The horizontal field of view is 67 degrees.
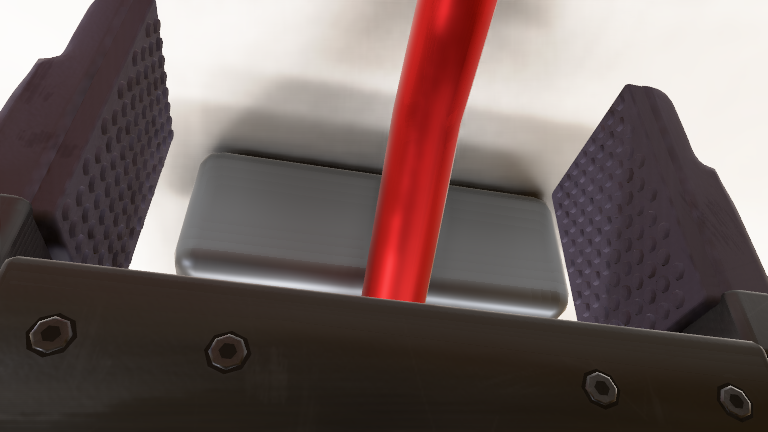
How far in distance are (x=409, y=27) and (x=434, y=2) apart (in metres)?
0.039

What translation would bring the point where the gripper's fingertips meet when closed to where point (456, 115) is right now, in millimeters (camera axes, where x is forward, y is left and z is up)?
(11, -17, 1)

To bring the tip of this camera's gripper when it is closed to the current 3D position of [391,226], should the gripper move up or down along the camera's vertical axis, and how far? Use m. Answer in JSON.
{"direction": "down", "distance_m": 0.026}

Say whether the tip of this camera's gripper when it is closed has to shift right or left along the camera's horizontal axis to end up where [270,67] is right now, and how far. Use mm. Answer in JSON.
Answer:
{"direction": "left", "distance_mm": 35}

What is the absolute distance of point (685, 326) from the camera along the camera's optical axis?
97 mm

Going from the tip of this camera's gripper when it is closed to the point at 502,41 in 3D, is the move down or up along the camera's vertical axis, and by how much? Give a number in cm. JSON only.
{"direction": "up", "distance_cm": 2.7}

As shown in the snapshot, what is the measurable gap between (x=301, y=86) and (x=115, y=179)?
0.091 m

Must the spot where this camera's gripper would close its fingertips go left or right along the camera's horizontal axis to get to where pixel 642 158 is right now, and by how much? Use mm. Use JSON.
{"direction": "right", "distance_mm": 49}

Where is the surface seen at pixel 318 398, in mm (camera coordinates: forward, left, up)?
(61, 7, -19)

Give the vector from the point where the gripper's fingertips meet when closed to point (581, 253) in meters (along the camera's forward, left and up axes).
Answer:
(0.000, -0.044, -0.032)

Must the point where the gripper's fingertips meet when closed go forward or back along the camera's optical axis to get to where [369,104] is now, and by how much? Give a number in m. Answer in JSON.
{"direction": "forward", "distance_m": 0.056}

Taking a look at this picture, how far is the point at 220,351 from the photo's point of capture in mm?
62

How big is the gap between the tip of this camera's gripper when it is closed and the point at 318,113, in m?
0.064

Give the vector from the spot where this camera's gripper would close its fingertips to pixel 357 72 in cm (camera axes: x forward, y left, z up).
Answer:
(4.6, 0.9, 2.0)

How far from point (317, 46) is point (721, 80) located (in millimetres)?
122

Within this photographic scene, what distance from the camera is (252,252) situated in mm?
176

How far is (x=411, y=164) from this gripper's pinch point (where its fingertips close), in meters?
0.017

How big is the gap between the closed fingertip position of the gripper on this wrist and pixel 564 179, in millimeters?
48

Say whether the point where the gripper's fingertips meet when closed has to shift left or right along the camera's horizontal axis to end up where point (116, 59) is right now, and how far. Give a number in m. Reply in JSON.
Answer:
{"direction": "left", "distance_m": 0.045}

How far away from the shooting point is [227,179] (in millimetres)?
190
